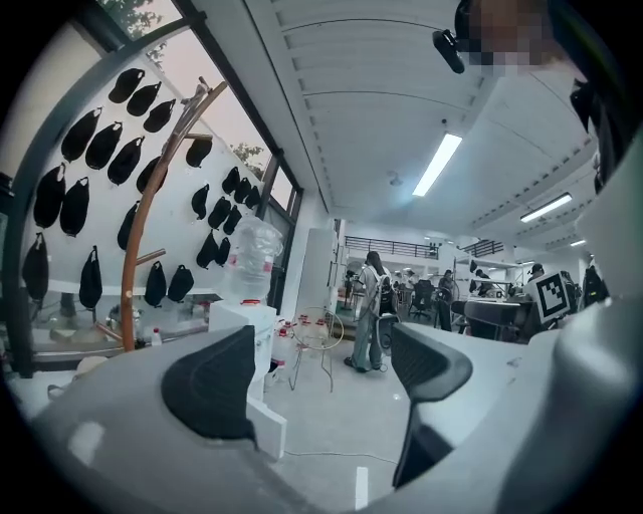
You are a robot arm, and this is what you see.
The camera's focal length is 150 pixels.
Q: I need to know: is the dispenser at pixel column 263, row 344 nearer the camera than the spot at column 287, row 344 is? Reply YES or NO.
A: YES
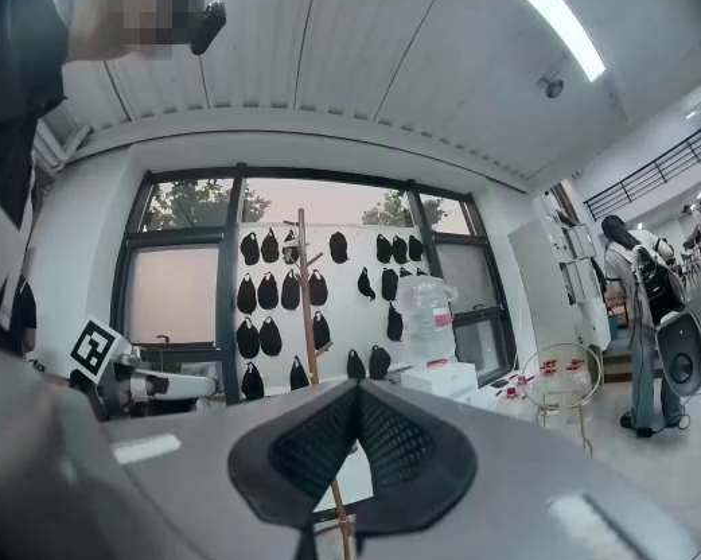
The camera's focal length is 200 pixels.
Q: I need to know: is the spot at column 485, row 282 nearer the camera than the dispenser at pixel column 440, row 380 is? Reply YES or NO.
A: NO
